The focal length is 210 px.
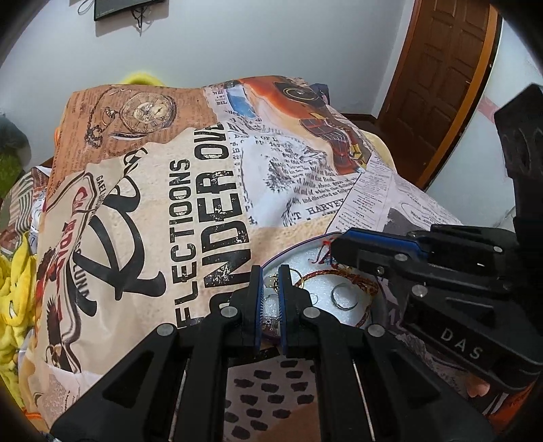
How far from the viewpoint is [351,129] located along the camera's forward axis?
0.404 metres

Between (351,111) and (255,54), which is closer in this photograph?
(255,54)

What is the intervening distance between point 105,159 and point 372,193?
0.418 m

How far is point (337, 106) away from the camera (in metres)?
1.600

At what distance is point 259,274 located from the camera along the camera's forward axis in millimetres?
110

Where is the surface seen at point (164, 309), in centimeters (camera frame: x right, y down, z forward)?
(-8.2, 6.8, 13.2)

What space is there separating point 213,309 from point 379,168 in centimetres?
31.3

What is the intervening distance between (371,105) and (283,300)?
7.465 feet

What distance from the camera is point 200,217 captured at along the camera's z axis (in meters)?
0.185

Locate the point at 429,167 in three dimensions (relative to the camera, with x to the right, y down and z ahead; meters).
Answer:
(0.901, -0.293, 0.917)

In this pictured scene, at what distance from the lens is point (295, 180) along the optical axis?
226 millimetres

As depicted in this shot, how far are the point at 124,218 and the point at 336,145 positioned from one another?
12.38 inches

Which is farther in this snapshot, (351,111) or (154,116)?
(351,111)

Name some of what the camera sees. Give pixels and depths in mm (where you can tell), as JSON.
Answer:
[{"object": "gold bangle", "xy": [303, 281]}, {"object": "wooden door", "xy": [441, 85]}, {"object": "newspaper-print bedspread", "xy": [210, 190], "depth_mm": 202}]

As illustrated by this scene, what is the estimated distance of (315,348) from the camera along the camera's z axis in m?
0.066

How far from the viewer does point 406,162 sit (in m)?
1.553

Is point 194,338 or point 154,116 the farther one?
point 154,116

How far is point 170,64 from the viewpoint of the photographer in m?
0.823
